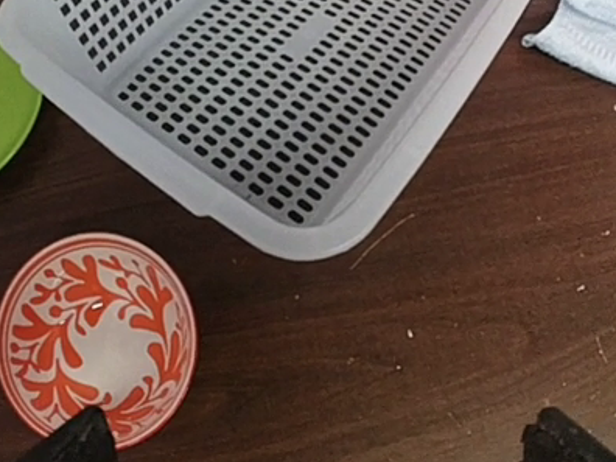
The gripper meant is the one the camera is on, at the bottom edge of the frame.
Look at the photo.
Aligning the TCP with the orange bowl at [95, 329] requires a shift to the left.
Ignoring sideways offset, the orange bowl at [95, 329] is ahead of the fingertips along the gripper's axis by 15.5 cm.
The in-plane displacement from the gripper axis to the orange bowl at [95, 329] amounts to 13.2 cm left and 11.3 cm down.
